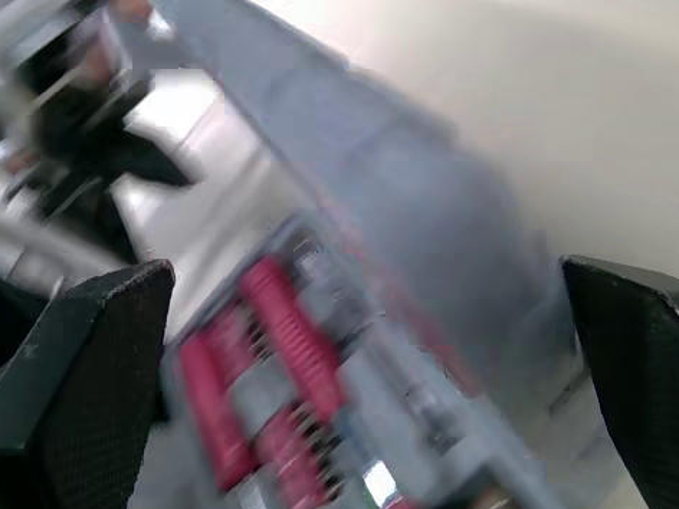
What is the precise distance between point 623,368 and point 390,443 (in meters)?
0.130

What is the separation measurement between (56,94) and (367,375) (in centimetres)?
23.4

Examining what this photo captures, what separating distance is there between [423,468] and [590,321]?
0.116 m

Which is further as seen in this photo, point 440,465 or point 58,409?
point 440,465

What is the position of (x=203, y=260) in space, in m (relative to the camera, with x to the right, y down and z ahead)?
(-0.091, 0.004, 0.376)

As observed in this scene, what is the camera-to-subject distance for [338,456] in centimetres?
20.9

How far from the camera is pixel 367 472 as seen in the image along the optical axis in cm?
19.9

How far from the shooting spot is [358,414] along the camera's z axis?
0.211 meters

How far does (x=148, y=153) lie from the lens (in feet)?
1.057

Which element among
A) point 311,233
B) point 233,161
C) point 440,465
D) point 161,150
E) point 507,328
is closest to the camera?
point 507,328

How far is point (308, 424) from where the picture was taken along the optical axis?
22.3cm

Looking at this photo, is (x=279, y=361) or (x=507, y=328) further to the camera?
(x=279, y=361)

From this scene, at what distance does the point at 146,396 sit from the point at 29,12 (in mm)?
307

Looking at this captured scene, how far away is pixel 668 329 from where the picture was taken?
7.0 cm

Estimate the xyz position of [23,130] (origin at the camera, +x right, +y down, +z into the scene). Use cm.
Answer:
(-17.9, -7.0, 30.9)

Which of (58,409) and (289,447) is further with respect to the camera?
(289,447)

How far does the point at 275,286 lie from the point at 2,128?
21.1cm

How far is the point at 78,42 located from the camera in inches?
12.07

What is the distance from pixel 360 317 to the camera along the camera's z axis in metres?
0.232

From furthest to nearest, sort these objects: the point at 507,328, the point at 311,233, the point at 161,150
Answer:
the point at 161,150, the point at 311,233, the point at 507,328

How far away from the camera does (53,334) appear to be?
66 millimetres

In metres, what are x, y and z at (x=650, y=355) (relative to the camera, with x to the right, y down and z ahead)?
(0.040, 0.013, 0.074)

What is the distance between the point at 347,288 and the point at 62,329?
180 mm
